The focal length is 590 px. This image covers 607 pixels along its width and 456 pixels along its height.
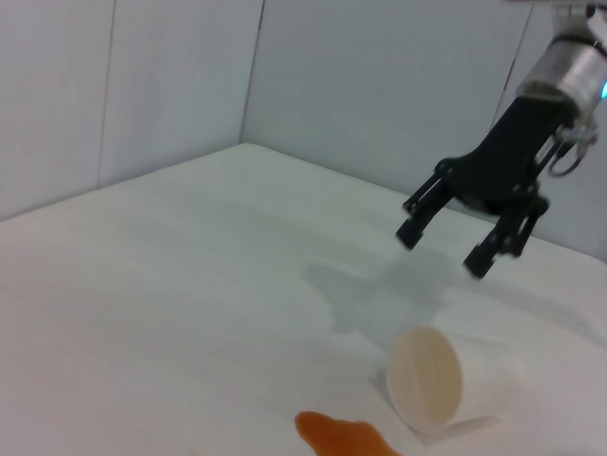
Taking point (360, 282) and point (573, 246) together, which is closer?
point (360, 282)

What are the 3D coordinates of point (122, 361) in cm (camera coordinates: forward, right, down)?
(41.2, -12.5, 9.2)

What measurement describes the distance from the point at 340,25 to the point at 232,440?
688 mm

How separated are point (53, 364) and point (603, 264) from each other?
0.757 metres

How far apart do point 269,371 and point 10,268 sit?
22.8cm

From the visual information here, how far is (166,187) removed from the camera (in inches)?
28.75

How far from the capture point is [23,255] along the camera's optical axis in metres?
0.506

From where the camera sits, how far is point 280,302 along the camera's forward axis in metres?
0.539

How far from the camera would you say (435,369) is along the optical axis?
42.3 cm

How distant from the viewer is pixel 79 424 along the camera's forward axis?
1.153 ft

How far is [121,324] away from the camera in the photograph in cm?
45.1

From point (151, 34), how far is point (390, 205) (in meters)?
0.407

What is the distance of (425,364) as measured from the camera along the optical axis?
1.414 ft

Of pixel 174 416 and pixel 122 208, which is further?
pixel 122 208

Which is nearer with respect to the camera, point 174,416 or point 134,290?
point 174,416

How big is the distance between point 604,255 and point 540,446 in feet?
1.679

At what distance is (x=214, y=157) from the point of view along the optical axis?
892 mm

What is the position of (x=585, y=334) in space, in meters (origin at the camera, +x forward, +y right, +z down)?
(0.640, 0.298, 0.112)

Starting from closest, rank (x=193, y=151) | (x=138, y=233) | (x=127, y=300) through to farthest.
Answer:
(x=127, y=300)
(x=138, y=233)
(x=193, y=151)

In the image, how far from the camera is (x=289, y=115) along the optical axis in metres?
0.963

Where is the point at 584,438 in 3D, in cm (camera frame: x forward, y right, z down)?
(46.5, 21.6, 16.2)

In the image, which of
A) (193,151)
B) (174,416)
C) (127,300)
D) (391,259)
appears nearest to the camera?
(174,416)

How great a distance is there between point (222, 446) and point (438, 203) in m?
0.244
